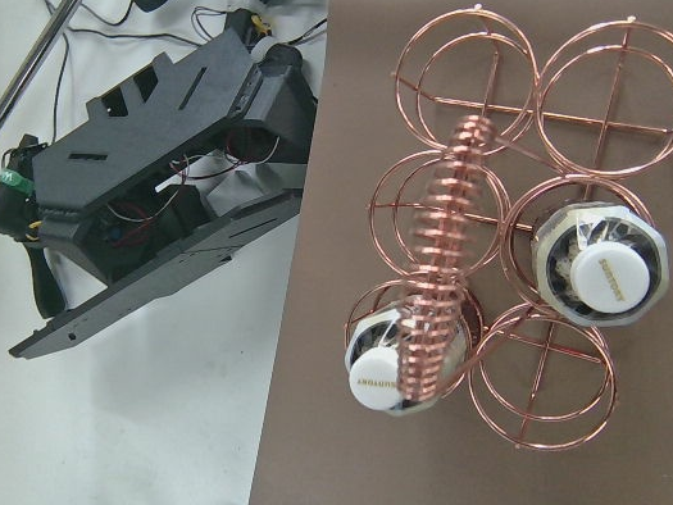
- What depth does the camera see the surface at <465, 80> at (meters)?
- About 0.483 m.
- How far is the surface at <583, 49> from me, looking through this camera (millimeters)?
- It's 452 mm away.
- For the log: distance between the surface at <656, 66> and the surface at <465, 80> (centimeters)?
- 13.4 cm
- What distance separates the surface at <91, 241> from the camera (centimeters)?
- Its depth is about 55.5 cm.
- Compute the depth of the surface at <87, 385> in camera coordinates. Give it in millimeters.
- The surface at <87, 385> sits about 784 mm away.
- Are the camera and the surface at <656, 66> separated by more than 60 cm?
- nope
